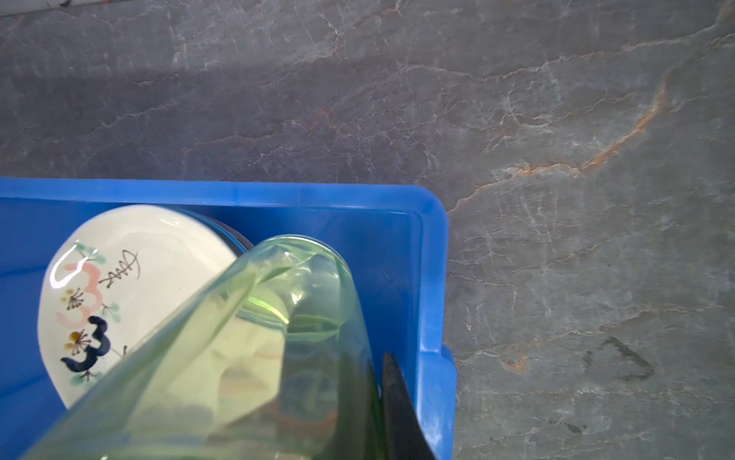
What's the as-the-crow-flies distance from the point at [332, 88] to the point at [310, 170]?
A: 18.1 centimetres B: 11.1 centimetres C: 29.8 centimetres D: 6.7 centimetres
D
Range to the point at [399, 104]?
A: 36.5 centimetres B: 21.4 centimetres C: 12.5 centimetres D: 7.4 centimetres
B
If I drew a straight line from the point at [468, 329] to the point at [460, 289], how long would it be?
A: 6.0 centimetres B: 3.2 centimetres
B
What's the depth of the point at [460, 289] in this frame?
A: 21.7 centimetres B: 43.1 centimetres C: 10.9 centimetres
A
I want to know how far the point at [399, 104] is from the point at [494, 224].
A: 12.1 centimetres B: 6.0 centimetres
A
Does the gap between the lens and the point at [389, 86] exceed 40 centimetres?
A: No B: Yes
A
